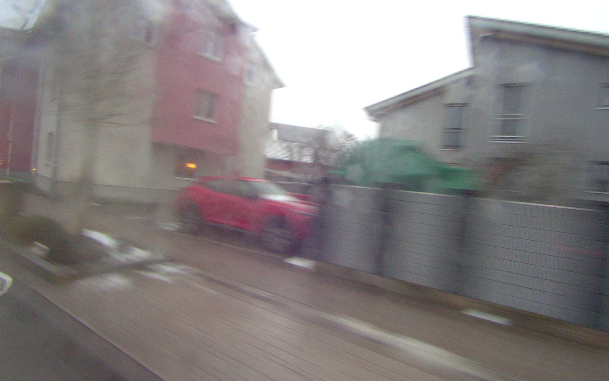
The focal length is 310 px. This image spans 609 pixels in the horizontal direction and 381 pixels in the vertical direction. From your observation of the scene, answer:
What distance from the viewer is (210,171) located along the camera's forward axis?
16306mm

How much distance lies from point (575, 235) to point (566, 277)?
0.51m

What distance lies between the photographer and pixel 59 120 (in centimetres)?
1131

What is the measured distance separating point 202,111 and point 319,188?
10.7 metres

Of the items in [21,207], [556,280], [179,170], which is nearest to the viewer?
[556,280]

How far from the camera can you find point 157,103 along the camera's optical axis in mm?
13713

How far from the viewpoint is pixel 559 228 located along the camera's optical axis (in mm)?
3916

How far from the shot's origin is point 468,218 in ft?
14.5

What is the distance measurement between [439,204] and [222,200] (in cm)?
499

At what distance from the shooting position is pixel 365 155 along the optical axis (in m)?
6.62

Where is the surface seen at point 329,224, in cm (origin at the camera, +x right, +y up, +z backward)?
(42, -43, -556)

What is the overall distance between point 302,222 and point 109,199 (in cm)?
1034

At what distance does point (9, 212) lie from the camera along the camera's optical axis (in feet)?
17.9

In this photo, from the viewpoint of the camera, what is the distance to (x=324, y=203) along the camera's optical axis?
18.4 feet

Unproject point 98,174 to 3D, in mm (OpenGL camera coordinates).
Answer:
(-8440, 972, -12760)

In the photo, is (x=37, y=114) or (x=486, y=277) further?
(x=37, y=114)

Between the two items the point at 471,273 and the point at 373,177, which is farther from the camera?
the point at 373,177

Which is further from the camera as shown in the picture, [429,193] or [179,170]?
[179,170]

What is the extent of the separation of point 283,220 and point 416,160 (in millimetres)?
2988

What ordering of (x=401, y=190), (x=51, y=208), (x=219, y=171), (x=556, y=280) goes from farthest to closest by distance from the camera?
1. (x=219, y=171)
2. (x=51, y=208)
3. (x=401, y=190)
4. (x=556, y=280)

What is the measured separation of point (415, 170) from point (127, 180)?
40.7 feet

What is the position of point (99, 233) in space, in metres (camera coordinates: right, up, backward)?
(-3.58, -0.58, -5.42)

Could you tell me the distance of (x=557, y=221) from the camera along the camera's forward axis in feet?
12.9
